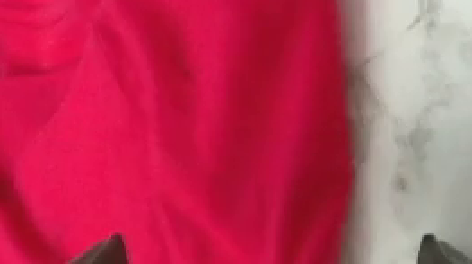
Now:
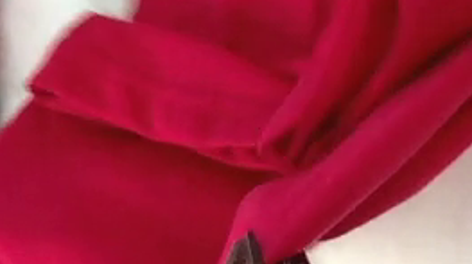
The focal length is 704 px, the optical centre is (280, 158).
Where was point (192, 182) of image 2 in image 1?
out of view
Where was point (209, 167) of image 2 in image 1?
out of view
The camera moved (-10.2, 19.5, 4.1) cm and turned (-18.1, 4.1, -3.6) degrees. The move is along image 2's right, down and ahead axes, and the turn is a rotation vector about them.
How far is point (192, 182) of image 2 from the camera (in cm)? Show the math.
Same point in image 1: out of view, so can't triangulate
Estimated depth ≈ 23.4 cm
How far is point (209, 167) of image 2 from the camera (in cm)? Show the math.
Same point in image 1: out of view, so can't triangulate
Estimated depth ≈ 23.6 cm
